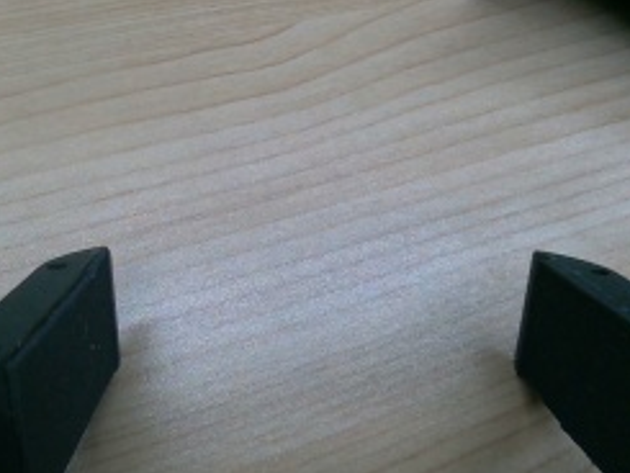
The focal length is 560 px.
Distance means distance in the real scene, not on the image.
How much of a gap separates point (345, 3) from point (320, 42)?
17 millimetres

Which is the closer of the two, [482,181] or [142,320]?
[142,320]

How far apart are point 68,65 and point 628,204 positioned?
0.14 m

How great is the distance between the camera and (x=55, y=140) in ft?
0.42

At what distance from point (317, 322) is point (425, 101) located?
6.6 centimetres

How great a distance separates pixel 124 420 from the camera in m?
0.10

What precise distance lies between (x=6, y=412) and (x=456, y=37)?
14.1 cm

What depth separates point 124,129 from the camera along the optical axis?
13.1cm

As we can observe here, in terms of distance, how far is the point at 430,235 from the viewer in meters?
0.12

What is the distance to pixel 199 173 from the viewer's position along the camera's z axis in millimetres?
127

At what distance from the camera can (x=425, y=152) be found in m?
0.14

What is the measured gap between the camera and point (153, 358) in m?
0.10

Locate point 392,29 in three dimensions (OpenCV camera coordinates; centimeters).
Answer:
(2.1, -5.6, 15.5)

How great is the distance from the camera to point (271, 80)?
0.467 feet

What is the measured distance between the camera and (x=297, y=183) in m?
0.13

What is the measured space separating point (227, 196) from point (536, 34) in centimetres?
9.8

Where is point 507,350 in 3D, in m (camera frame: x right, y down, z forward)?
(0.038, 0.023, 0.114)

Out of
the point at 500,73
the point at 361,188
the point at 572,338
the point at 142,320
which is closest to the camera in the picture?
the point at 572,338

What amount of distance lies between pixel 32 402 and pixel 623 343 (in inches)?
2.75

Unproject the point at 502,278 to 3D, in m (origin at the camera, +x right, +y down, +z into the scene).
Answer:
(0.039, 0.009, 0.121)

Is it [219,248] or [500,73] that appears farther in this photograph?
[500,73]

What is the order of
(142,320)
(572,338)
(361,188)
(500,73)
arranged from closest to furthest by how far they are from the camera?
(572,338), (142,320), (361,188), (500,73)
